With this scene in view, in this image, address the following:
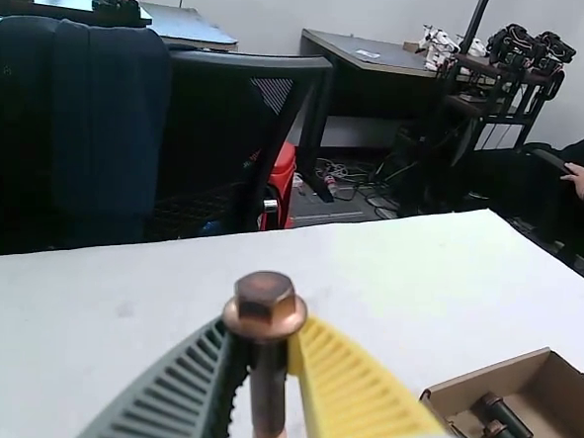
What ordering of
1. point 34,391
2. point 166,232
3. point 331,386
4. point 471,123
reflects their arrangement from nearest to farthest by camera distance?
point 331,386 < point 34,391 < point 166,232 < point 471,123

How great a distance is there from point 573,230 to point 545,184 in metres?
0.194

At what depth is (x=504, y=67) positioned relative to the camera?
1846 millimetres

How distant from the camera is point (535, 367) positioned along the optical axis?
1.437 feet

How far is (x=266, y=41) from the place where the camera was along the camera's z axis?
7.780ft

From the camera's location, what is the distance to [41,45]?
545mm

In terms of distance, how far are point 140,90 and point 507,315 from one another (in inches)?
21.48

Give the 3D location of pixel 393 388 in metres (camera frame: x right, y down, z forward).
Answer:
(0.021, 0.035, 0.091)

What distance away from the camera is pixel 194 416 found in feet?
0.283

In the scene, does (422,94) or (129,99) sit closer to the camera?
(129,99)

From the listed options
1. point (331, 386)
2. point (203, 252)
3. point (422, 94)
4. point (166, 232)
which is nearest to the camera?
point (331, 386)

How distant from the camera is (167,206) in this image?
82.7cm

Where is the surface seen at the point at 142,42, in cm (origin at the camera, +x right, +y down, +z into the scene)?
(-19.0, -22.5, 57.2)

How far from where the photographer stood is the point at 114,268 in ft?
1.596

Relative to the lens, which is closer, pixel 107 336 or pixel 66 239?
pixel 107 336

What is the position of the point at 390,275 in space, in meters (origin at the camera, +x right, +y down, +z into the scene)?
(0.125, 0.071, 0.564)

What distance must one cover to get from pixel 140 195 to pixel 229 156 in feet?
0.697

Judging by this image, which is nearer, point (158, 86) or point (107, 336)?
point (107, 336)

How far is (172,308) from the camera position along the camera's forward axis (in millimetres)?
450

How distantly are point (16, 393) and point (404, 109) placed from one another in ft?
8.452

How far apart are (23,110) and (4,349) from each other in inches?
14.56

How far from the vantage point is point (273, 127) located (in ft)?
2.793

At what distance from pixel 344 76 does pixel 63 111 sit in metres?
2.030
